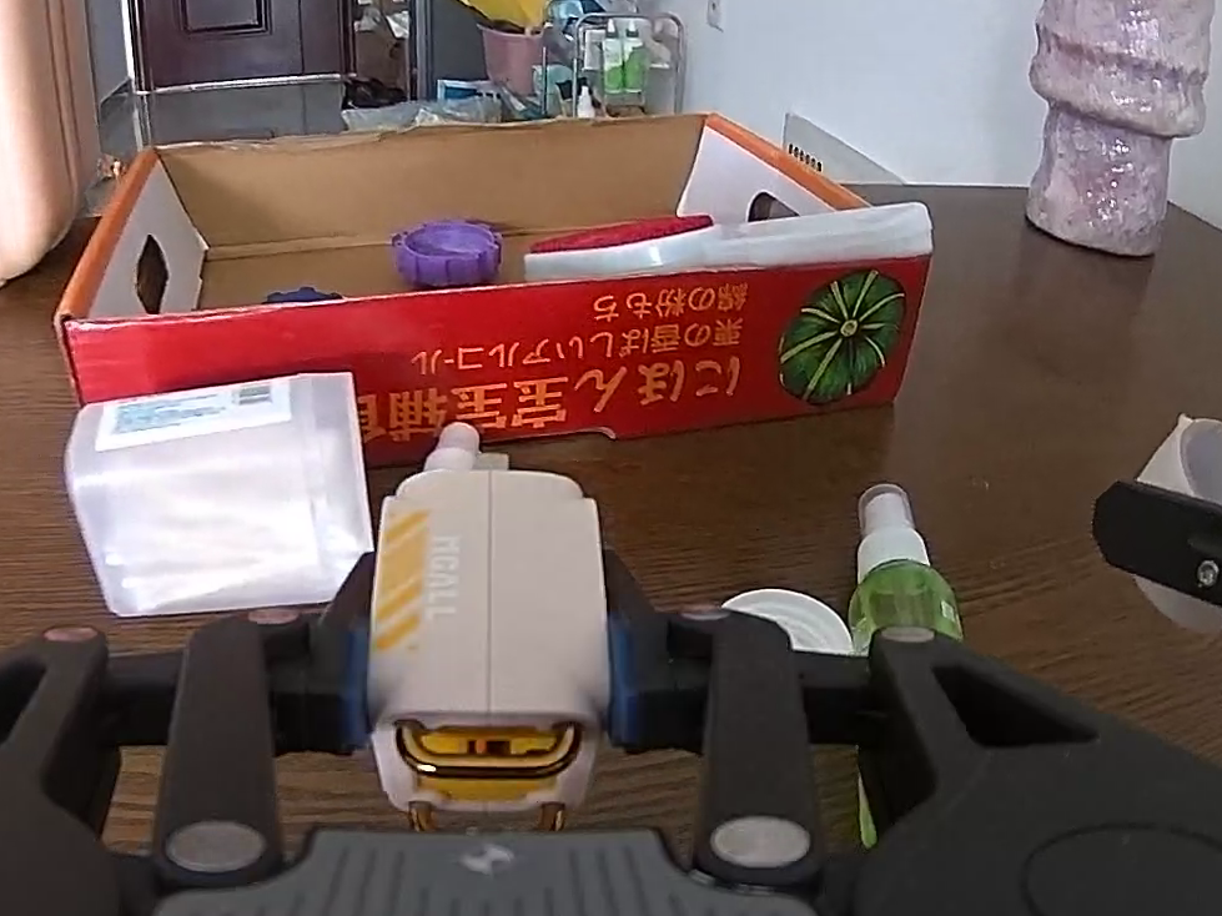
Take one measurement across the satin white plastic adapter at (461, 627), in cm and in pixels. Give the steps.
True size ≈ 3.1 cm
Edge pixels: (370, 627), (608, 627)
Size in the image = 608 - 370 = 238 px
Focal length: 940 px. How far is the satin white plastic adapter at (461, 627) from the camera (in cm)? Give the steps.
Depth = focal length · true size / size in the image = 940 · 3.1 / 238 = 12.2 cm
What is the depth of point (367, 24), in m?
4.214
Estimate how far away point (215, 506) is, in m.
0.246
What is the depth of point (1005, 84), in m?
0.945
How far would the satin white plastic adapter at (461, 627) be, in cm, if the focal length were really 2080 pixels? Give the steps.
Depth = focal length · true size / size in the image = 2080 · 3.1 / 238 = 27.1 cm
